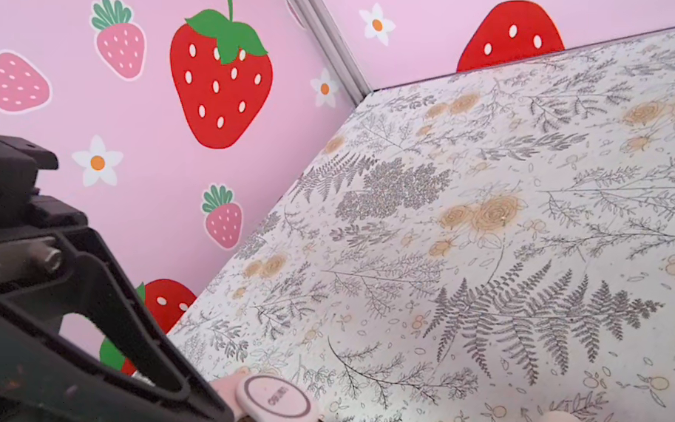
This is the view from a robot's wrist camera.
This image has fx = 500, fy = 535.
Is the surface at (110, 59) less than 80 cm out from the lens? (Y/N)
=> Y.
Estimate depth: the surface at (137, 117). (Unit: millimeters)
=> I'd say 684 mm.
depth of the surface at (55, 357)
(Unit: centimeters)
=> Depth: 10.2 cm.
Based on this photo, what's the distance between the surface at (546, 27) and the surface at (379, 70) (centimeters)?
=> I get 28.5 cm.
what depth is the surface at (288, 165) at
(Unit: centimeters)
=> Approximately 84.7 cm.
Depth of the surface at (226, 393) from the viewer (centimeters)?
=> The camera is 14.1 cm from the surface at (226, 393).
